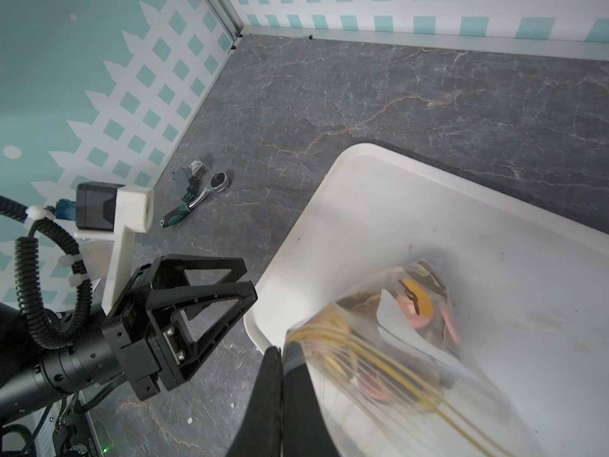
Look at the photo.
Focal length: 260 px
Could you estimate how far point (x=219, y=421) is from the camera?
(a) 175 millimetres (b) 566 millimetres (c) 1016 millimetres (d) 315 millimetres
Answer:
d
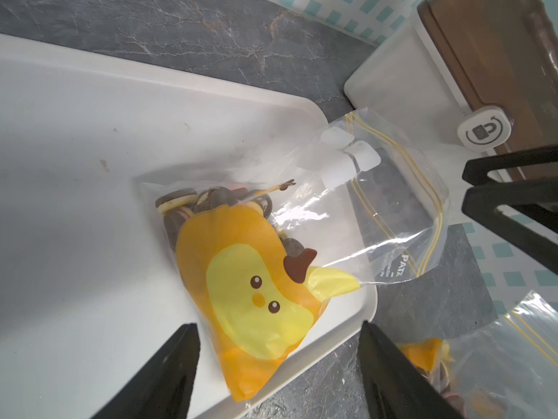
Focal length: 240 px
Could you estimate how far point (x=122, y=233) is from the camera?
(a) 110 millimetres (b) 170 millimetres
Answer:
b
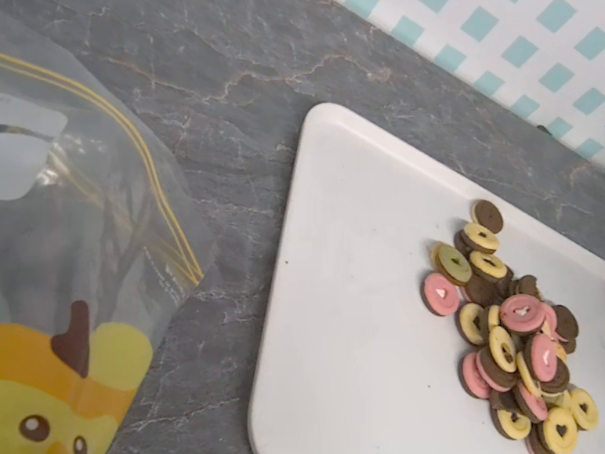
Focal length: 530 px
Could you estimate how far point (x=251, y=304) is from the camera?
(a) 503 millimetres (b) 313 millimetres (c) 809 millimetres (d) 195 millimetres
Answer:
b
